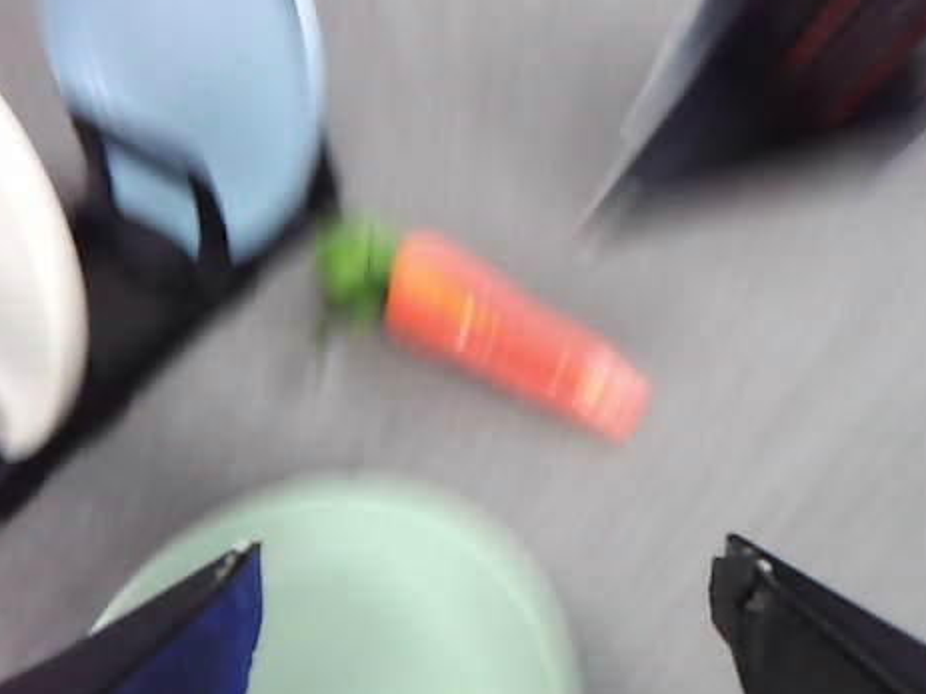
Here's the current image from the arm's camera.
Q: Estimate the gripper-frame move that brings the fingertips to the plate at column 397, row 663. Measure in mm. A rough figure will do. Write numbers in words.
A: thirty-nine millimetres left / one hundred sixty-seven millimetres down / one hundred ninety-seven millimetres forward
Q: What is the distance that the fingertips are from the carrot at column 505, row 337? Measure in mm. A rough figure will do. Write numbers in words.
A: three hundred seventeen millimetres
